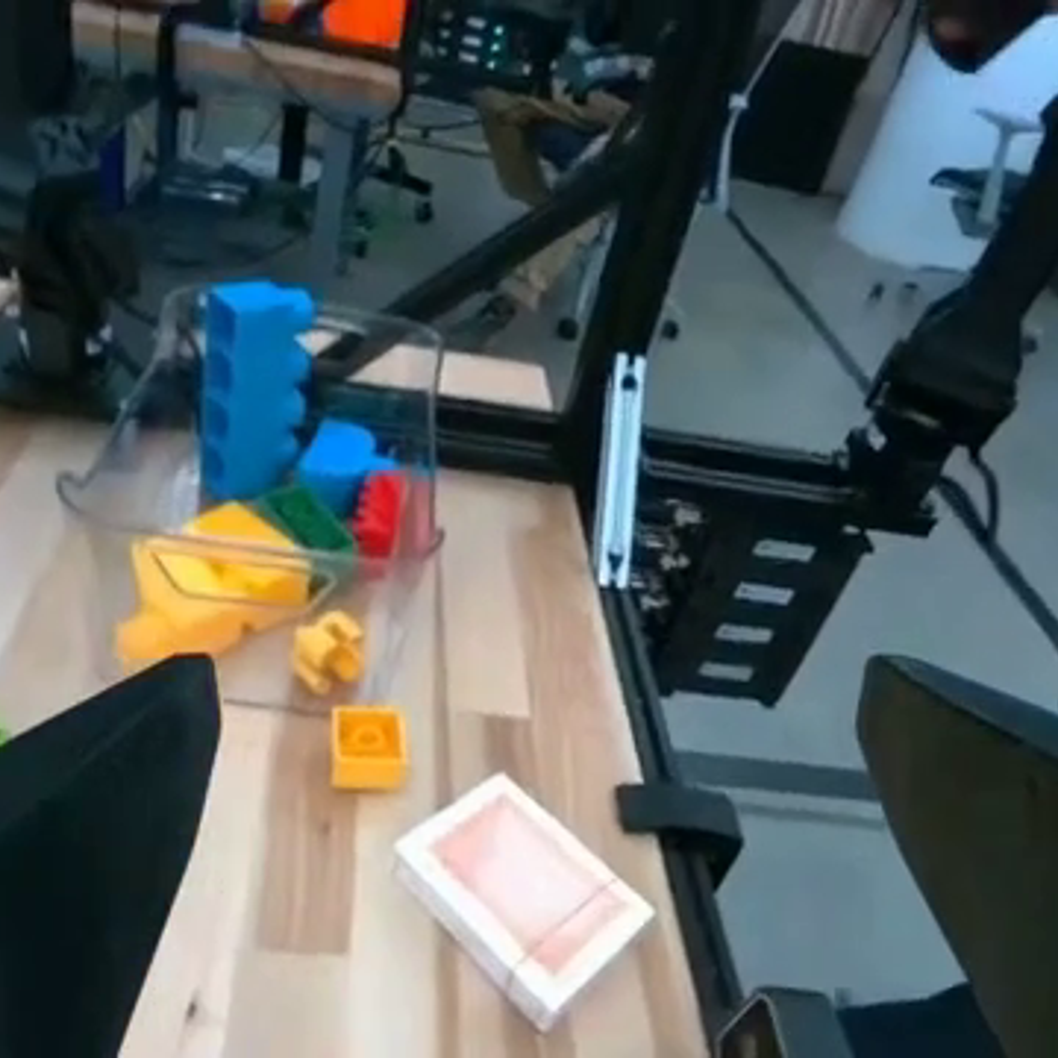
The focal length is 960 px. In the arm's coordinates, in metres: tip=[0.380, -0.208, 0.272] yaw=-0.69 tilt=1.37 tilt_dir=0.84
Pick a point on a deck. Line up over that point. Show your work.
Deck: pixel (527, 889)
Spot straight below the gripper: below the picture
Gap right in the picture ≈ 0.067 m
Gap up in the picture ≈ 0.176 m
Picture right, in the arm's axes = (cos(yaw), sin(yaw)) = (cos(-0.69), sin(-0.69)) = (0.771, -0.637)
Picture up, in the arm's axes = (-sin(yaw), cos(yaw)) = (0.637, 0.771)
Move = gap right × picture right + gap up × picture up = 0.067 × (0.771, -0.637) + 0.176 × (0.637, 0.771) = (0.164, 0.093) m
New position = tip + move = (0.380, -0.208) + (0.164, 0.093) = (0.544, -0.115) m
Distance to move = √(0.164² + 0.093²) = 0.189 m
Lined up to begin with (within 0.02 m)? 0.189 ≥ 0.02, so no
